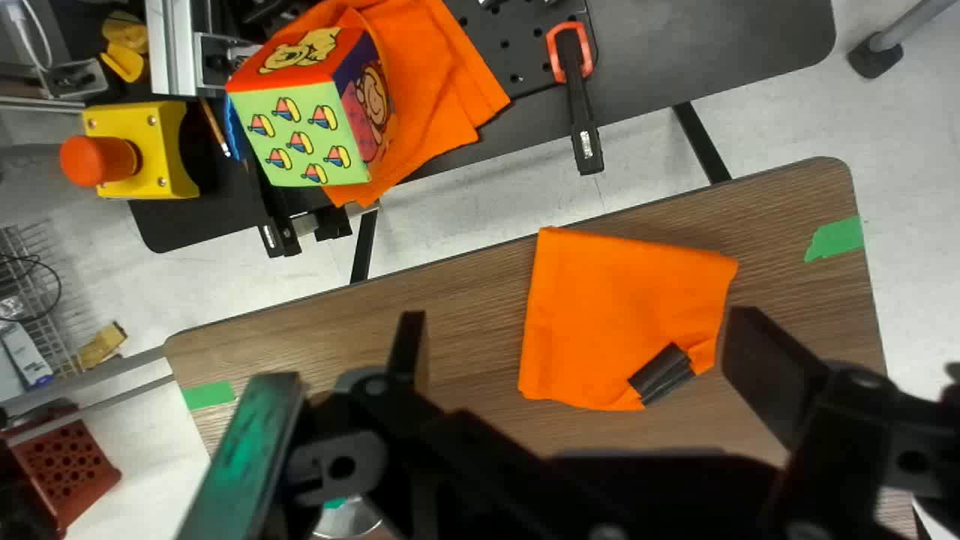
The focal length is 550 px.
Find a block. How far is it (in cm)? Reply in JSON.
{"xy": [308, 91], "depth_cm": 33.3}
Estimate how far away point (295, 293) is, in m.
1.306
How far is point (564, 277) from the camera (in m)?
0.451
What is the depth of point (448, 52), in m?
0.421
